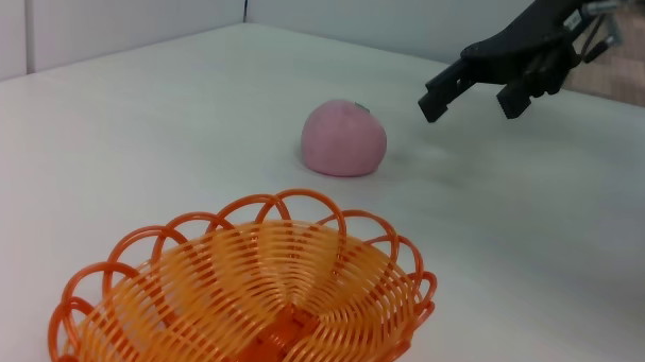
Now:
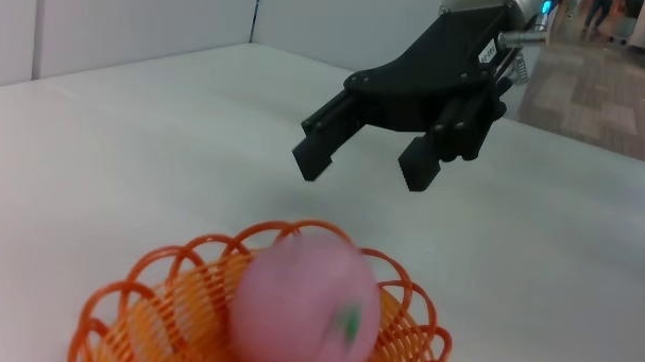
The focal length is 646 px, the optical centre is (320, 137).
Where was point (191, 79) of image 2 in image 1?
[185, 62]
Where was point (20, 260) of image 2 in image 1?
[18, 248]
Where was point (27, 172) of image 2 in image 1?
[23, 164]
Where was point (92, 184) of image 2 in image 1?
[87, 171]
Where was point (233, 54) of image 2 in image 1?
[227, 35]
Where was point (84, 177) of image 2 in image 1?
[79, 166]
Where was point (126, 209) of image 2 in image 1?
[121, 194]
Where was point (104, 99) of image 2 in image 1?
[98, 88]
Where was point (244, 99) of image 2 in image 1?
[238, 79]
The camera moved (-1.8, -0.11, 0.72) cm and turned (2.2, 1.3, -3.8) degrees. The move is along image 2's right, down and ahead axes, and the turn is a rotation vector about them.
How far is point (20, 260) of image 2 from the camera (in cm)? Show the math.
Match in image 1: (18, 248)
Lens distortion: small
Without the rotation = (18, 248) rotated by (-2.2, -1.3, 3.8) degrees = (-10, 254)
Disparity in x = -10 − 20 = -30 px
Pixels from centre = -10 − 320 = -330 px
Depth = (focal length × move right − pixels from centre × move ahead) / disparity = (646 × (-1.8) − (-330) × 0.72) / (-30) = (-1162.8 − (-237.6)) / (-30) = -925.2 / (-30) = 30.8 cm
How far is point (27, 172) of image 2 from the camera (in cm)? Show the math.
Match in image 1: (23, 164)
Lens distortion: small
Without the rotation = (23, 164) rotated by (-2.2, -1.3, 3.8) degrees = (3, 169)
Disparity in x = 3 − 27 = -24 px
Pixels from centre = 3 − 320 = -317 px
Depth = (focal length × move right − pixels from centre × move ahead) / disparity = (646 × (-1.8) − (-317) × 0.72) / (-24) = (-1162.8 − (-228.24)) / (-24) = -934.56 / (-24) = 38.9 cm
